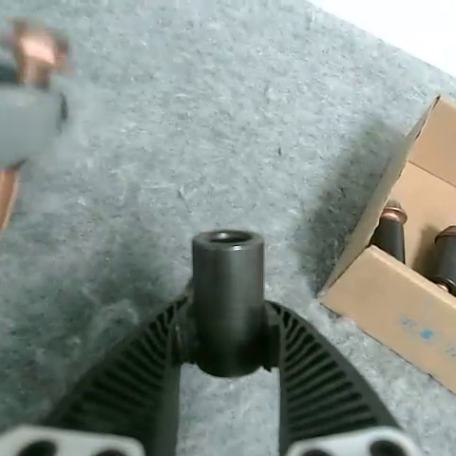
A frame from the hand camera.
Prompt: Tell me if the sleeve is wider than 4 cm.
(A) Yes (B) No
Response: (B) No

Prompt: real length of the sleeve?
(A) 13 cm (B) 4 cm (C) 6 cm (D) 9 cm
Response: (B) 4 cm

